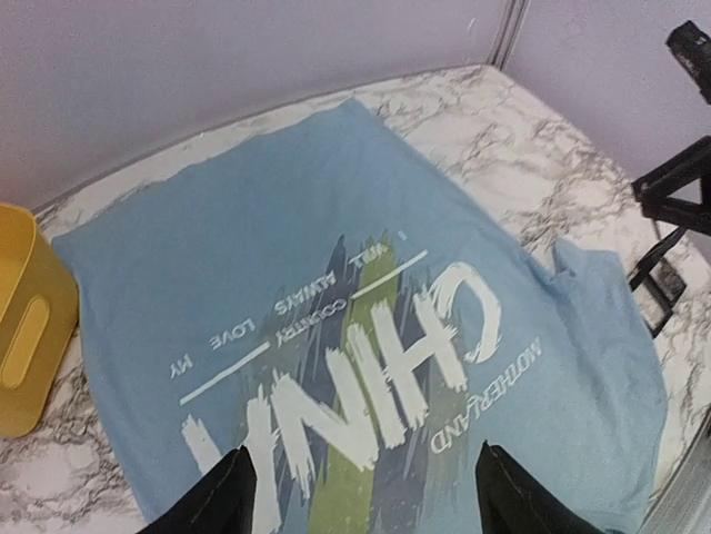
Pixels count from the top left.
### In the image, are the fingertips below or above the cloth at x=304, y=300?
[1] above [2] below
2

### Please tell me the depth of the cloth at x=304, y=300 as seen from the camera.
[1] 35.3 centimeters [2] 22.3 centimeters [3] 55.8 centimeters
1

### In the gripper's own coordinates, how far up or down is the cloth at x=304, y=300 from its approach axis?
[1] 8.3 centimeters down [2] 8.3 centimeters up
1

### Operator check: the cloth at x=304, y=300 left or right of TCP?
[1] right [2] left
2

